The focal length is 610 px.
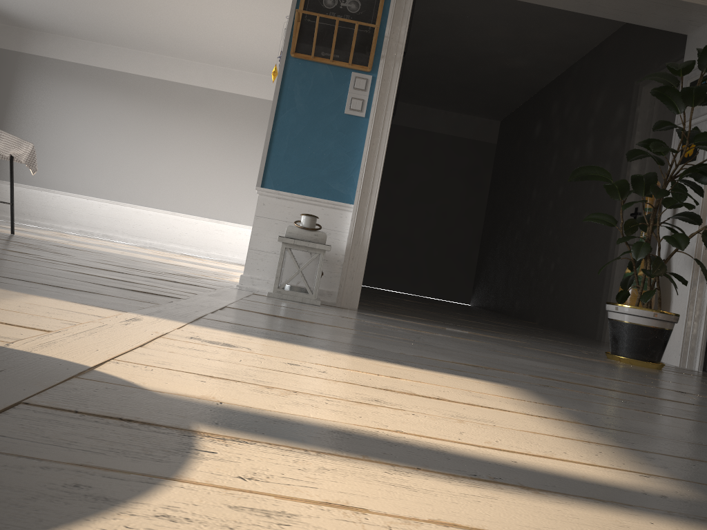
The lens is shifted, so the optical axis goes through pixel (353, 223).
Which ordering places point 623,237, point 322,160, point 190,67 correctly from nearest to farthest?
point 623,237, point 322,160, point 190,67

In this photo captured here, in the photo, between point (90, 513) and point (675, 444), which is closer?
point (90, 513)

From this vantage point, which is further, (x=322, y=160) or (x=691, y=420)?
(x=322, y=160)

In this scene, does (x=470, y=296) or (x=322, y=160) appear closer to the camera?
(x=322, y=160)

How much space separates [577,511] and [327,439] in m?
0.31

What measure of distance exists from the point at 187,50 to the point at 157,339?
8.61m

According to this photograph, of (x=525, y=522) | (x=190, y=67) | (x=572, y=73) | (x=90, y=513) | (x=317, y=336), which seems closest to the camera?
(x=90, y=513)

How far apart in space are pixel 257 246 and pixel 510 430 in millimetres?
2664

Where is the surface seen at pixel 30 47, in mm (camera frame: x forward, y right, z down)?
(9534, -5038, -2737)

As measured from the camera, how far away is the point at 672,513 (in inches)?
29.1

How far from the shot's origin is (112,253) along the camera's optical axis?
4937 millimetres

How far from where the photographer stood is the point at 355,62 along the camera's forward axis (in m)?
3.67

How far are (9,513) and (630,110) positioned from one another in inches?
227

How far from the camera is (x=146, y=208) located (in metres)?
9.44

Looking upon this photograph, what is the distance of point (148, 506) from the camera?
1.65 ft

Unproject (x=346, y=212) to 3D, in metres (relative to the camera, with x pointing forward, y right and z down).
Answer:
(3.61, -0.04, -0.07)

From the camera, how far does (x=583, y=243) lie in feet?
19.2

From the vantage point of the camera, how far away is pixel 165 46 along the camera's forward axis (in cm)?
915

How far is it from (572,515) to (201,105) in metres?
9.59

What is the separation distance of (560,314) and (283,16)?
4557 mm

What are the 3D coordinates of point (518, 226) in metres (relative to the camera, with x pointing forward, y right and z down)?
(7.95, 2.14, 0.04)

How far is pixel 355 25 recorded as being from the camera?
3680 mm

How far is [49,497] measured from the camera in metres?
0.49
